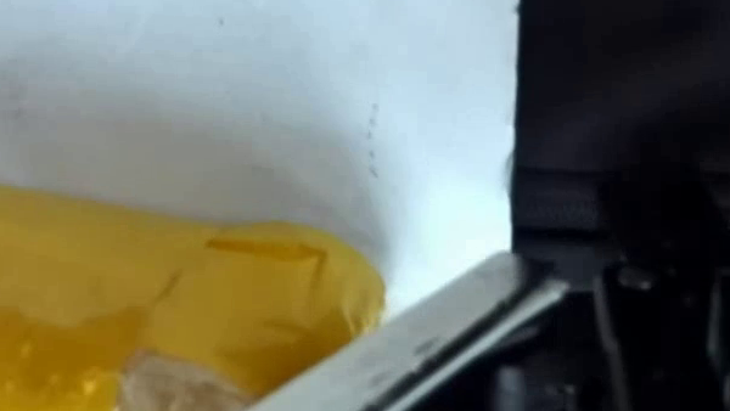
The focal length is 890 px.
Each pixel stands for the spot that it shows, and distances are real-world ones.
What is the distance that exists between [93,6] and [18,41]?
1.7cm

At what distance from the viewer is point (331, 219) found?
7.13 inches

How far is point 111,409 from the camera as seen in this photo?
0.443 ft

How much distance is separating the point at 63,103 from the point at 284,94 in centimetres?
4.4

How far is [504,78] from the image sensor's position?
6.40 inches

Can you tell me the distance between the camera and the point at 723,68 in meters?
0.154

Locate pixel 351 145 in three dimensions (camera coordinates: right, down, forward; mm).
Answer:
(-2, -12, 174)

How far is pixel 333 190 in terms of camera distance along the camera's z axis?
0.586 feet

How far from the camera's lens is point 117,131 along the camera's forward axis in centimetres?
18.5

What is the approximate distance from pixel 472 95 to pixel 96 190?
7.9 centimetres

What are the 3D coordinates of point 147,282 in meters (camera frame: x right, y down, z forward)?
(-0.034, 0.012, 0.150)

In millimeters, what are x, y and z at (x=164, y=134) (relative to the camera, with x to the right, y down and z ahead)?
(-38, -14, 182)

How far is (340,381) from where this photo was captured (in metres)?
0.110

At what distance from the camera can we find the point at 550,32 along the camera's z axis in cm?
15.8

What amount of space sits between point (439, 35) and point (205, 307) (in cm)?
6.2

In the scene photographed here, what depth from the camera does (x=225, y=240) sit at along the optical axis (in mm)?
165

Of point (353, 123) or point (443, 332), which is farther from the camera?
point (353, 123)

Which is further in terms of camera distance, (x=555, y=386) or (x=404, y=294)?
(x=404, y=294)

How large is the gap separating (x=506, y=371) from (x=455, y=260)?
0.062m

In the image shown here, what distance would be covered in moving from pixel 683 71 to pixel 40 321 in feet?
0.373
